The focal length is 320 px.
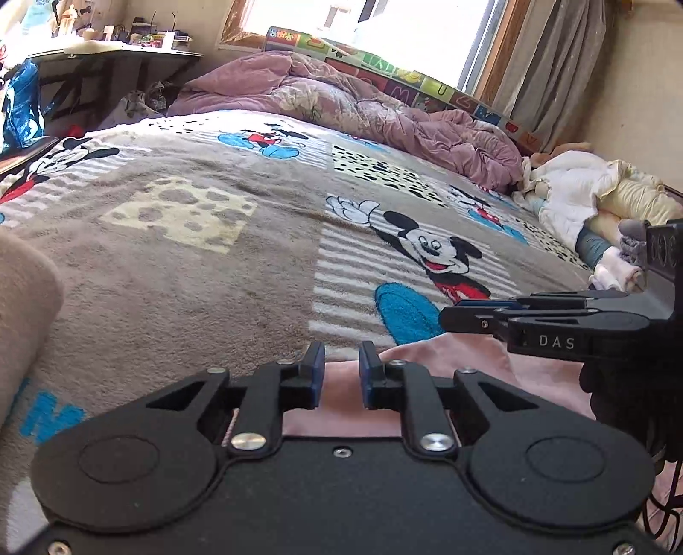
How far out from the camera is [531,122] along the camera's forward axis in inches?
59.48

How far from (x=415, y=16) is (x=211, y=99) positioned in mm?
1201

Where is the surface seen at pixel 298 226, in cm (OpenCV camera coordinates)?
(-5.0, -5.4, 35.0)

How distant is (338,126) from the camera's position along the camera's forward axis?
1.187m

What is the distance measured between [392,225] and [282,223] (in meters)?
0.179

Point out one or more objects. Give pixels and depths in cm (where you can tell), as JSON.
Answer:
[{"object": "grey Mickey Mouse blanket", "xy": [214, 278], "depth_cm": 23.0}, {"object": "pink sweatshirt", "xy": [470, 363]}, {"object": "folded beige garment", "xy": [21, 308]}, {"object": "crumpled purple duvet", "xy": [363, 111], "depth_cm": 124.2}]

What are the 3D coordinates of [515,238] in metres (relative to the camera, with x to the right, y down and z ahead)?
(0.425, -0.092, 0.700)

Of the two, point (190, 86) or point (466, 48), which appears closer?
point (190, 86)

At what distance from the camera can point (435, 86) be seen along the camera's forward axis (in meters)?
1.434

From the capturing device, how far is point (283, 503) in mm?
44

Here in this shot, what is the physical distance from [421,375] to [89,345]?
17.5 centimetres

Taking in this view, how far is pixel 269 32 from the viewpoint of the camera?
122.8 centimetres

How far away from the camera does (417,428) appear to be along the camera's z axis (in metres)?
0.063

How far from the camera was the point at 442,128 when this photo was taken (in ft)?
4.591

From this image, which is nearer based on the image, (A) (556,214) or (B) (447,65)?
(A) (556,214)

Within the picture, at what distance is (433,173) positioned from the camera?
3.385 ft

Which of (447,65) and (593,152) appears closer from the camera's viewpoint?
(593,152)

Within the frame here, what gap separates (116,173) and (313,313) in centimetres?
32.7
